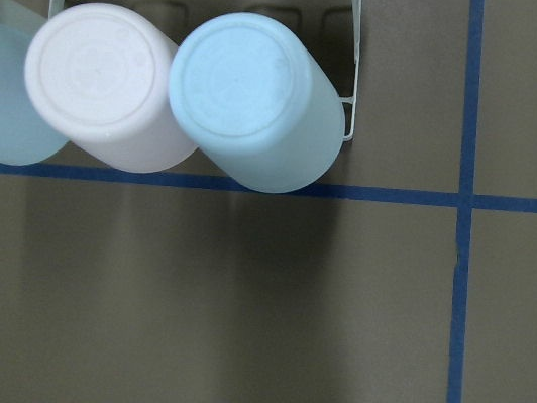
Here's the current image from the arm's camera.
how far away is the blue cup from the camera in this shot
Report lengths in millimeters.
176
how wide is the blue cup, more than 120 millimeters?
No.
